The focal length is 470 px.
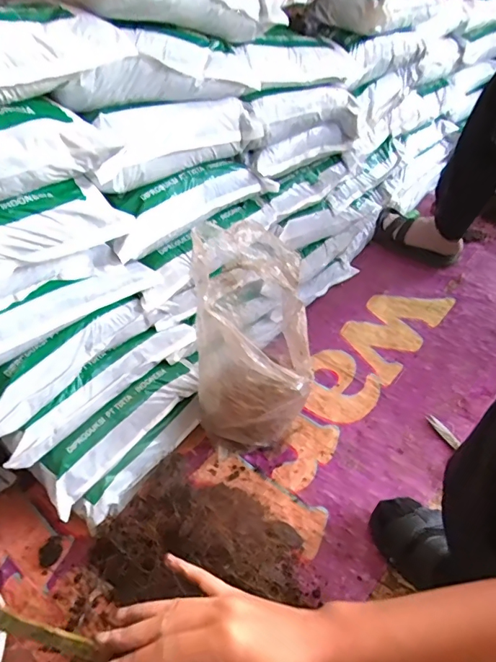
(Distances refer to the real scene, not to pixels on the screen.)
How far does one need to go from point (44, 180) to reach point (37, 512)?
1.847ft

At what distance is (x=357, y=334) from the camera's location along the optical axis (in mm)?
1054

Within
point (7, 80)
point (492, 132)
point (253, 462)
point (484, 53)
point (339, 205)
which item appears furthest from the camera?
point (484, 53)

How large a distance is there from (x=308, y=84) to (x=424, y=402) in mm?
638

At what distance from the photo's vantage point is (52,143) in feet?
1.820

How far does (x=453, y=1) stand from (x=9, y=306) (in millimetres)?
1271

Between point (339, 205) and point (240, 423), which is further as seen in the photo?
point (339, 205)

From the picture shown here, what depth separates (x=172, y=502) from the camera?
0.781m

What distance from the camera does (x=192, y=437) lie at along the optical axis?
0.893 metres

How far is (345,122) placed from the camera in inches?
38.47

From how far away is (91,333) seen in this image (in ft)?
2.338

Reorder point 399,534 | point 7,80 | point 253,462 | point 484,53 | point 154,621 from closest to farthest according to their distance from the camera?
point 154,621 → point 7,80 → point 399,534 → point 253,462 → point 484,53

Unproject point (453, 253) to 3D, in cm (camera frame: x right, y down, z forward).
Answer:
(50.3, -19.0, 115.0)

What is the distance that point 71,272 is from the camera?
26.49 inches

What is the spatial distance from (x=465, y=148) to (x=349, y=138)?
259mm

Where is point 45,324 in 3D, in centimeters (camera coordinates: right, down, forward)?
(-28.3, -1.0, 65.5)

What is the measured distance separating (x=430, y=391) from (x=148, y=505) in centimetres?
56.6

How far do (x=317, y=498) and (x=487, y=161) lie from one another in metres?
0.807

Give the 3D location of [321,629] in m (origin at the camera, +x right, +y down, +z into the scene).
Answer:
(0.050, 0.203, 0.320)

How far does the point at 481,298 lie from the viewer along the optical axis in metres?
1.057

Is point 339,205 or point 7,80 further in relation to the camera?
point 339,205

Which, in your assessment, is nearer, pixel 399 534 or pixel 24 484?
pixel 399 534

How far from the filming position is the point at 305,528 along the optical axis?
2.490ft
